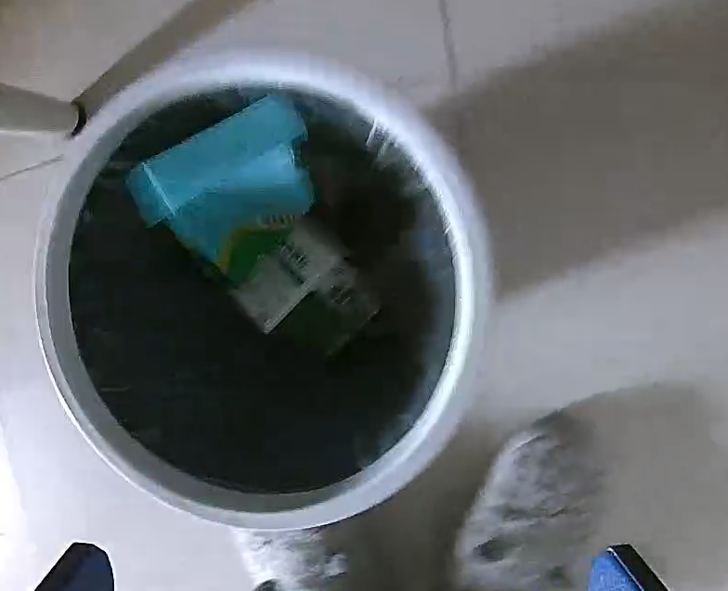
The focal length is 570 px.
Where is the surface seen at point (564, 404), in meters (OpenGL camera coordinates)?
(0.189, -0.098, -0.506)

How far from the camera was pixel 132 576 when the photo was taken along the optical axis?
0.603 meters

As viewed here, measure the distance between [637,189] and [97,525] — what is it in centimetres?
70.0

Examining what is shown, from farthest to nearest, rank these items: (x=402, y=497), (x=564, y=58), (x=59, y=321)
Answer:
(x=402, y=497)
(x=564, y=58)
(x=59, y=321)

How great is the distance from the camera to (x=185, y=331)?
37.9cm

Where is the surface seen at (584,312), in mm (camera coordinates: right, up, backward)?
(201, -11, -495)

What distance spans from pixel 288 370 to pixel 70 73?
424 mm

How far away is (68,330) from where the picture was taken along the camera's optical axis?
11.55 inches

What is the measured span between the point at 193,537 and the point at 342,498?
40.0 centimetres

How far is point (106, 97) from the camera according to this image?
53.6cm

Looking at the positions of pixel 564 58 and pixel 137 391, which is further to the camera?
pixel 564 58

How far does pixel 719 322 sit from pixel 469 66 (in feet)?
1.095

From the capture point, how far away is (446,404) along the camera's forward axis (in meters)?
0.255

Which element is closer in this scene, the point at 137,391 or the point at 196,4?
the point at 137,391

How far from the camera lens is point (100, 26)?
52.8 cm

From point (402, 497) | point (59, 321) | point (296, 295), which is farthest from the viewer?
point (402, 497)

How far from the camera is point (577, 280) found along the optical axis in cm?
49.3

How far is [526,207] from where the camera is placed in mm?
492

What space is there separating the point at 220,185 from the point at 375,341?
22.1 centimetres

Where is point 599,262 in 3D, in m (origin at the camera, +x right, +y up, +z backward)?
(0.212, 0.036, -0.487)

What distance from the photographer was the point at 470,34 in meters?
0.481

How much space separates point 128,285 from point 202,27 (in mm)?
317

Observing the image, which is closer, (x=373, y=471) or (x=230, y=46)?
(x=373, y=471)
